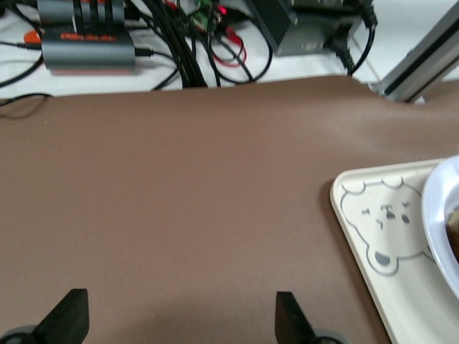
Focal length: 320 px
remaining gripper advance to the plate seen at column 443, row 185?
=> 7.2 in
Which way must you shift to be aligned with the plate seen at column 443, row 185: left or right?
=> right
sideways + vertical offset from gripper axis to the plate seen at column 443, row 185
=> 10.7 in right, then 2.0 in up
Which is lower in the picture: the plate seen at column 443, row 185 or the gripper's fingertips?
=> the gripper's fingertips
